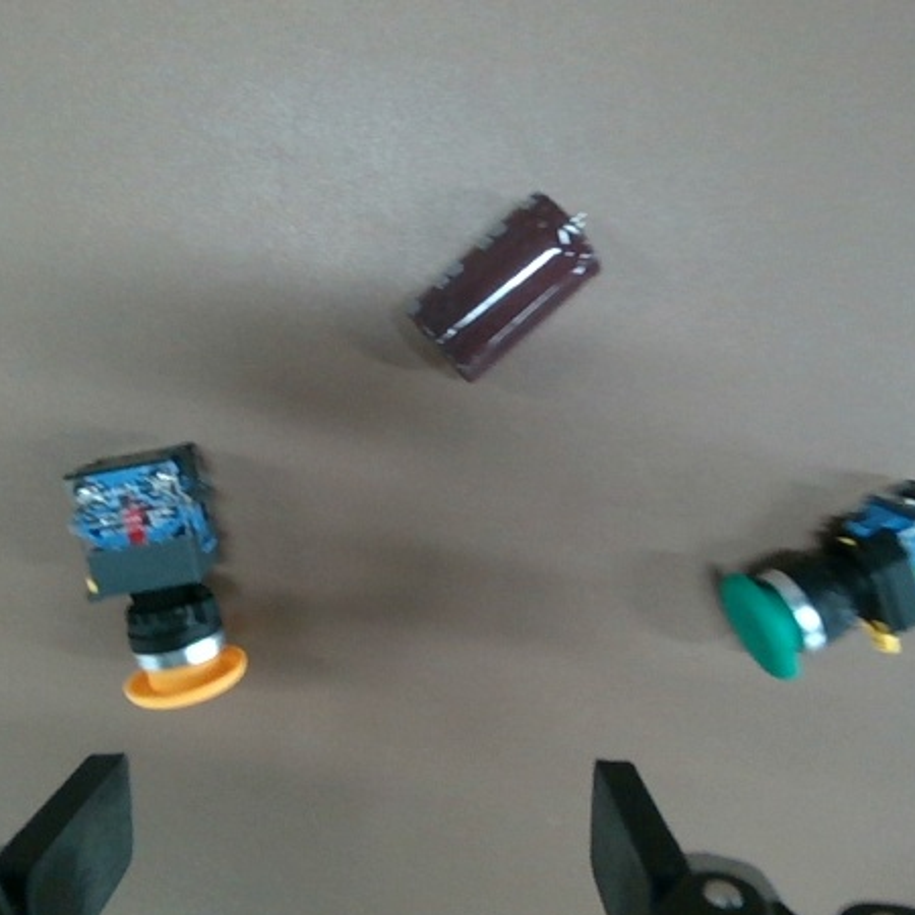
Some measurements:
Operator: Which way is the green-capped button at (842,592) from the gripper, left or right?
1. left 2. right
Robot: 2.
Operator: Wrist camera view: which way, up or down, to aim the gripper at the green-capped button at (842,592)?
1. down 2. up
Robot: 2.
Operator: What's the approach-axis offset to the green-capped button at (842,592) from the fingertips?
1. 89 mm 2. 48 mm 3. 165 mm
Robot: 1.
